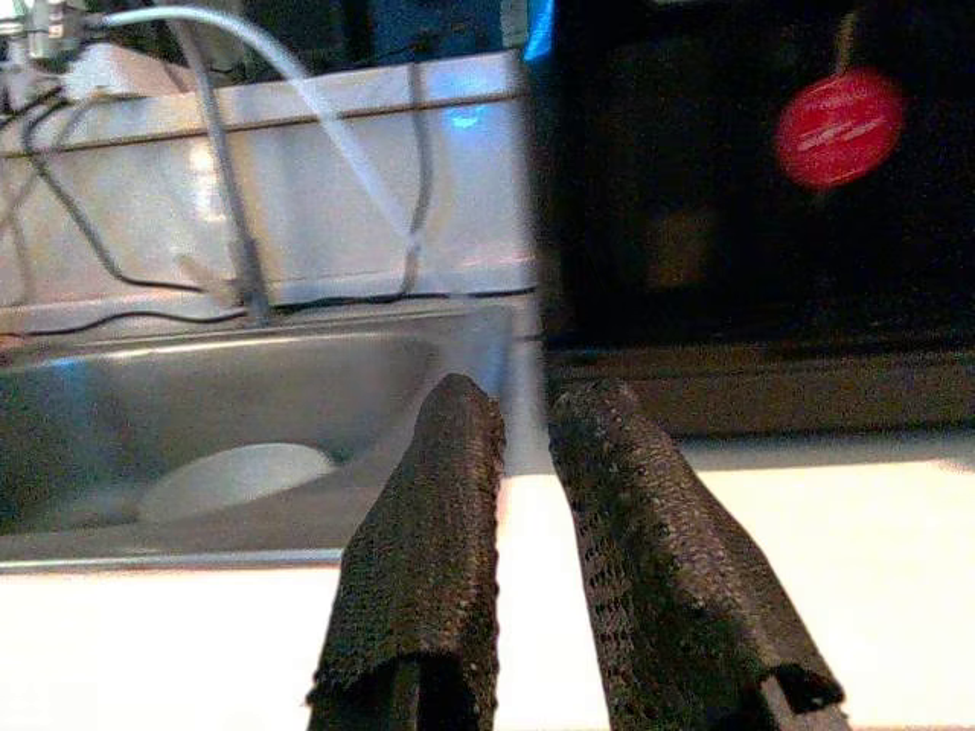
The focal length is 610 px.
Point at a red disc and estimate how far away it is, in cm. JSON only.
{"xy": [840, 131], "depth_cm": 29.8}
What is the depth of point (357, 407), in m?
0.59
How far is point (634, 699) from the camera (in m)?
0.07
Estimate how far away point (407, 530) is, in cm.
6.6
